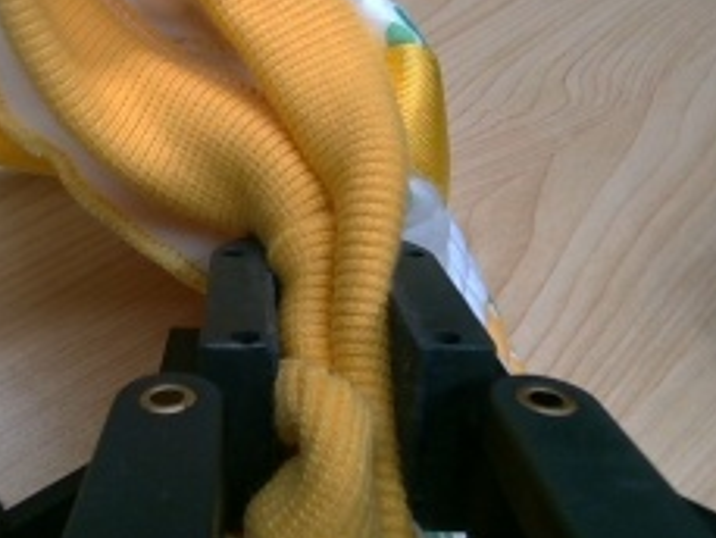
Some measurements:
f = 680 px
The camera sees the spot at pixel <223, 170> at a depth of 9.9 centimetres.
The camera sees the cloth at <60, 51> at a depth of 9.0 centimetres.
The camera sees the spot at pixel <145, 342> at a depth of 18.9 centimetres.
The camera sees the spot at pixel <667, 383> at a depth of 24.9 centimetres.
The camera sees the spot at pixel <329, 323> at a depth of 9.3 centimetres.
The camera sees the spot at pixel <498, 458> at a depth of 7.1 centimetres.
